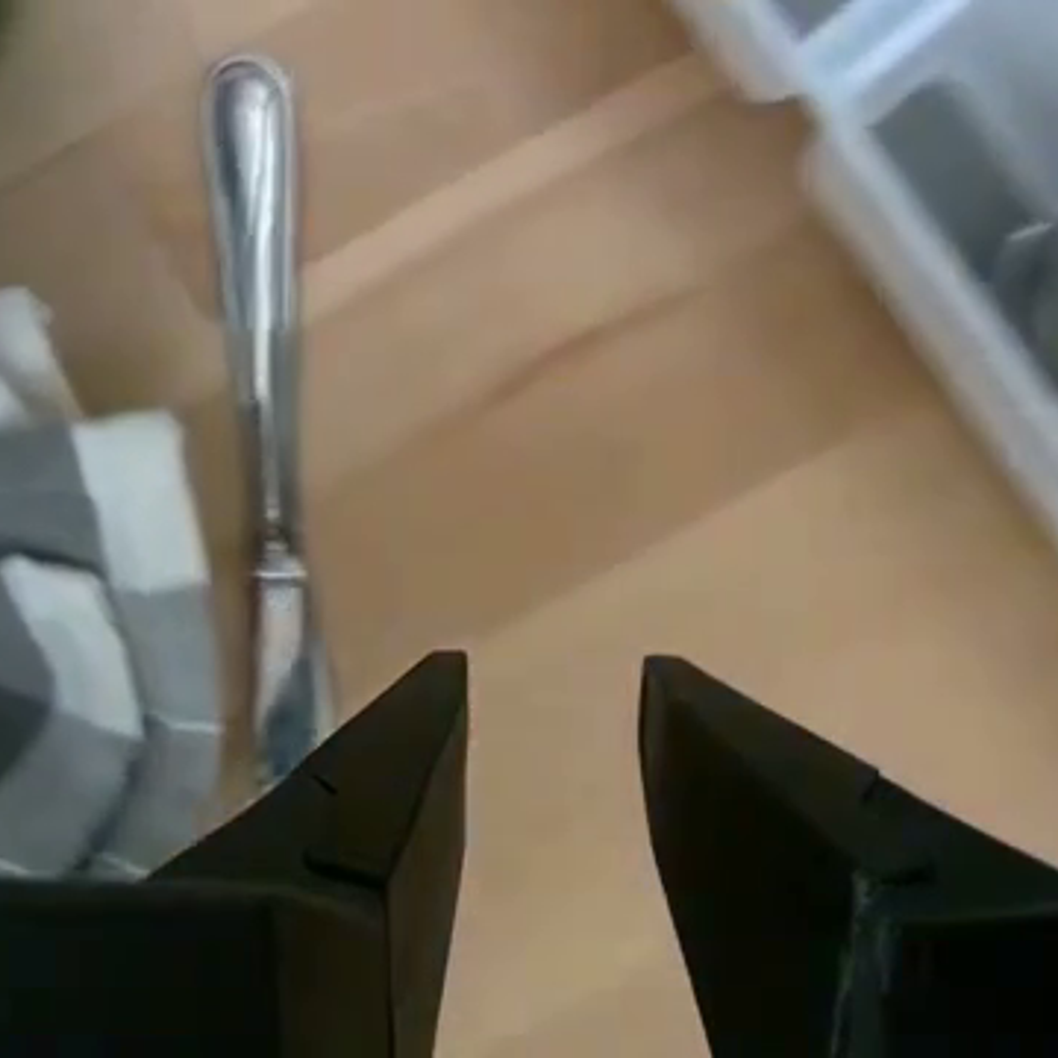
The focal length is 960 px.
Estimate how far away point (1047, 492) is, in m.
0.205
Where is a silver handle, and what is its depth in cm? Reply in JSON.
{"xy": [251, 98], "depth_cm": 20.7}
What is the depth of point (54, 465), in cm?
17.8
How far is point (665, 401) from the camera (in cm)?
22.2
